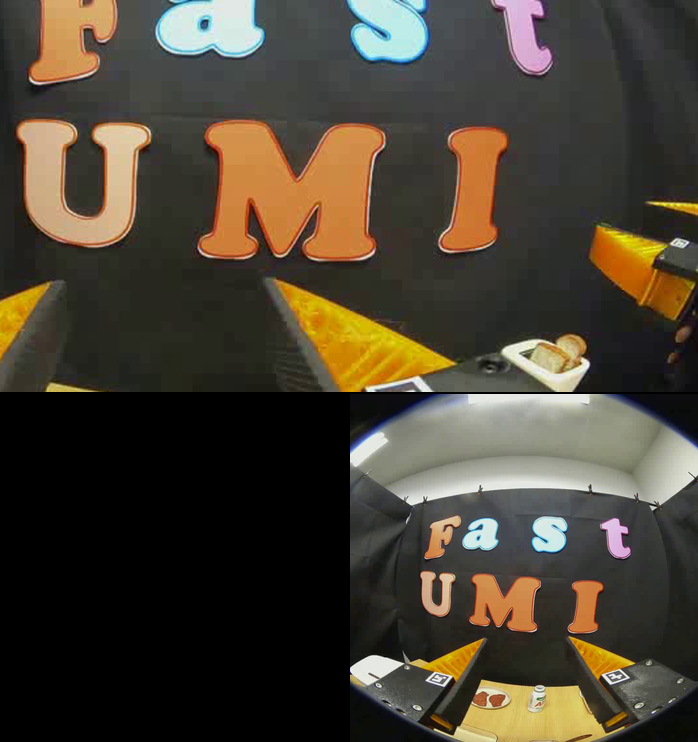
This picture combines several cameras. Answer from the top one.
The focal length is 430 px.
[request] How far apart, point to point, are the point at (276, 103) and the point at (380, 38), in meters? Tell me briefly.
[reply] It's about 0.273 m.
[request] Compute the depth of the point at (420, 159) in camera coordinates. Report lengths in meters. Tell me briefly.
[reply] It's 0.830 m away.
[request] What's the camera depth reading for the point at (380, 38), in meters? Tell me briefly.
[reply] 0.821 m from the camera.
[request] What's the range from the camera to the point at (39, 33), in meters? Tell me briefly.
[reply] Somewhere near 0.698 m.
